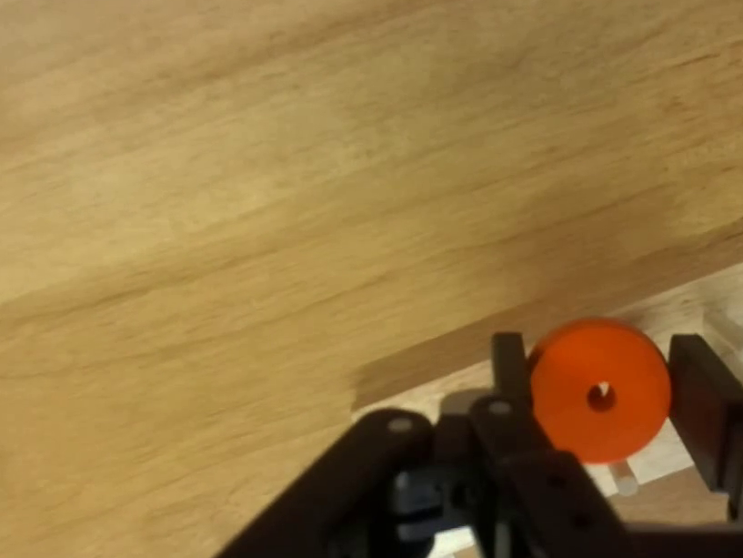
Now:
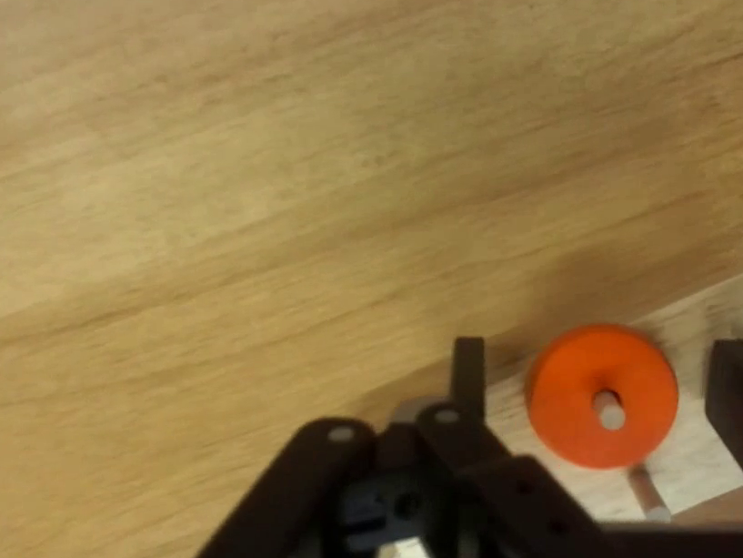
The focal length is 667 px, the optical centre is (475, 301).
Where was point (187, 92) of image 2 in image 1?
[189, 88]
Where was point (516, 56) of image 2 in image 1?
[496, 57]
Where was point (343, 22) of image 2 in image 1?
[335, 23]
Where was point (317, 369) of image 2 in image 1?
[313, 345]
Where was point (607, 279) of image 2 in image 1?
[580, 264]
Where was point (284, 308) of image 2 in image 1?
[281, 289]
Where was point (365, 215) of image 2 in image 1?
[356, 203]
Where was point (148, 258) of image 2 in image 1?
[155, 243]
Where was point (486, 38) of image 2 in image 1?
[468, 40]
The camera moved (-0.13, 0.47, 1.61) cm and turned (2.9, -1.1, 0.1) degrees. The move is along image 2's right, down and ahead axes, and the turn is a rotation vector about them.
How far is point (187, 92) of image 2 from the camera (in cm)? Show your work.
In image 1: (189, 88)
Lens distortion: small
With the camera's turn undone = (189, 88) rotated by (-2.9, 1.1, -0.1) degrees = (208, 127)
Parallax in y = 127 - 92 = 35 px
Pixels from centre = 127 - 301 = -174 px
Depth = (focal length × move down - pixels from centre × move ahead) / parallax = (667 × 0.47 - (-174) × 1.61) / 35 = (313.49 - (-280.14)) / 35 = 593.63 / 35 = 17.0 cm
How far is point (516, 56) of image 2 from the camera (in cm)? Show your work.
In image 1: (496, 57)
Lens distortion: small
With the camera's turn undone = (496, 57) rotated by (-2.9, 1.1, -0.1) degrees = (508, 94)
Parallax in y = 94 - 56 = 38 px
Pixels from centre = 94 - 301 = -207 px
Depth = (focal length × move down - pixels from centre × move ahead) / parallax = (667 × 0.47 - (-207) × 1.61) / 38 = (313.49 - (-333.27)) / 38 = 646.76 / 38 = 17.0 cm
